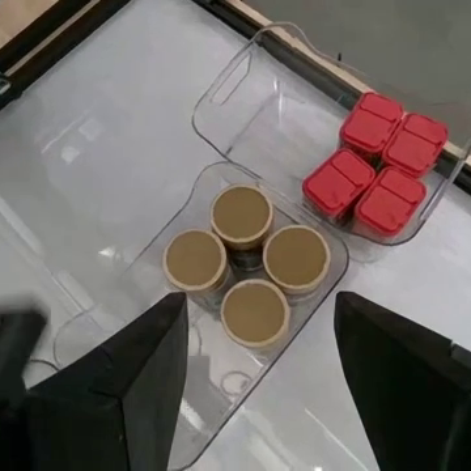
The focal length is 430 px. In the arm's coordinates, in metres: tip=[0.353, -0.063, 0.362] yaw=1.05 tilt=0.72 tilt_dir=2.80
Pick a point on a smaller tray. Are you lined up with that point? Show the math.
Smaller tray: pixel (228, 368)
Spot straight below the gripper: (289, 369)
Error right in the image ≈ -0.065 m
Error up in the image ≈ 0.002 m
Image right, in the arm's axes = (cos(yaw), sin(yaw)) = (cos(1.05), sin(1.05)) = (0.498, 0.867)
Image up, in the arm's axes = (-sin(yaw), cos(yaw)) = (-0.867, 0.498)
Move = error right × image right + error up × image up = -0.065 × (0.498, 0.867) + 0.002 × (-0.867, 0.498) = (-0.034, -0.055) m
Target = tip + move = (0.353, -0.063) + (-0.034, -0.055) = (0.319, -0.118) m
Distance to move = √((-0.034)² + (-0.055)²) = 0.065 m
Lined up (within 0.02 m)? 0.065 ≥ 0.02, so no
